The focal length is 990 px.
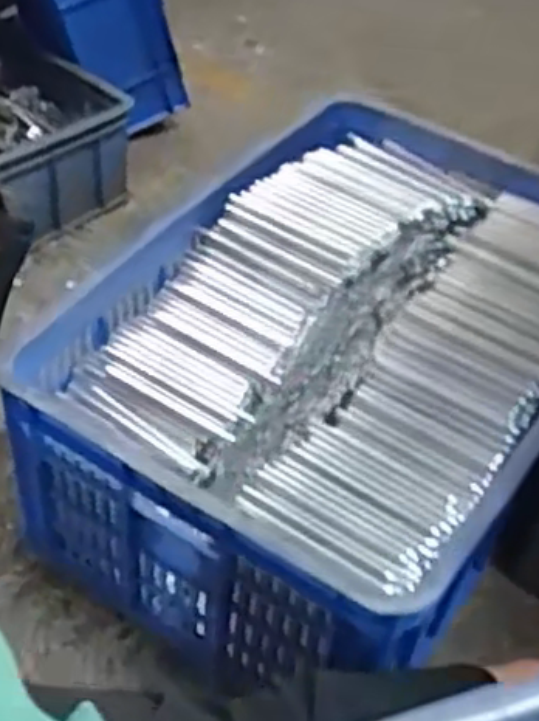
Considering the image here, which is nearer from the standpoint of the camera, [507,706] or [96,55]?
[507,706]

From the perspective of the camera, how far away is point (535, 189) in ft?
3.72

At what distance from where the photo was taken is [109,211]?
1.34 metres

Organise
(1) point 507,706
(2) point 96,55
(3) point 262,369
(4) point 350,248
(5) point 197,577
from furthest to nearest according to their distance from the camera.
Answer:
1. (2) point 96,55
2. (4) point 350,248
3. (3) point 262,369
4. (5) point 197,577
5. (1) point 507,706

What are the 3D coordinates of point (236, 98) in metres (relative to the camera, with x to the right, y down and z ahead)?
(-0.053, -0.399, 1.585)

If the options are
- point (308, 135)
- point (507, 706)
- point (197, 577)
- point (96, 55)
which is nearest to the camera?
point (507, 706)

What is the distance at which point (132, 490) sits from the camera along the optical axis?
0.80 metres

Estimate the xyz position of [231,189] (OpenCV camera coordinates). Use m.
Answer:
(-0.039, -0.171, 1.035)

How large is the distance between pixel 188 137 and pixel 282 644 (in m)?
0.91

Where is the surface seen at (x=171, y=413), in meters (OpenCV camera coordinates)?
(-0.088, 0.048, 0.884)

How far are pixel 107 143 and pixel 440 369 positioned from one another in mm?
592

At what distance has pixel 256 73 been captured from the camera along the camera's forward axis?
1.69m

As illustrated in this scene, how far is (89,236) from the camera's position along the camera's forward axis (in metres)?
1.31

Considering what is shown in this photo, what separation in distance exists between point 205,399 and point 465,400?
0.24 m

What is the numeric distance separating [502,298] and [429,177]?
229 mm

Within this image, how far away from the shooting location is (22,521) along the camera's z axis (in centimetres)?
96.8

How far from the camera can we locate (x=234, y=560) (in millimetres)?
771

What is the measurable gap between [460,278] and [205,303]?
0.823ft

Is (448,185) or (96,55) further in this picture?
(96,55)

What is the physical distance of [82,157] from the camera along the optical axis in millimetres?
1297

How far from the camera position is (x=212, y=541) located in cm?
77.3

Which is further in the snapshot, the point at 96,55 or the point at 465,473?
the point at 96,55

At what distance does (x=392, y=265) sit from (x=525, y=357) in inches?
8.69
